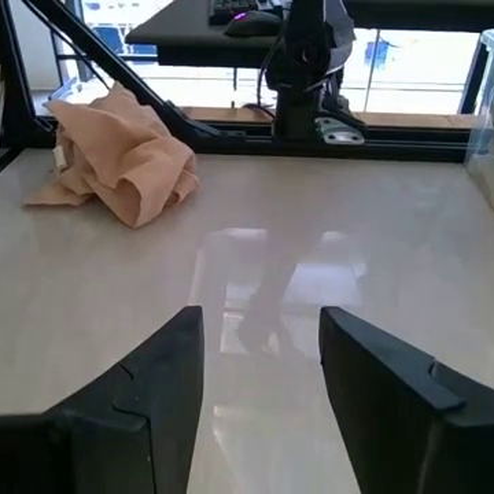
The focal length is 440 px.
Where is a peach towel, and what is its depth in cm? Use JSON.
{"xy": [129, 166], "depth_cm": 43.7}
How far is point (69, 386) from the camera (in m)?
0.281
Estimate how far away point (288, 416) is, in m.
0.265
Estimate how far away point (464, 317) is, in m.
0.332
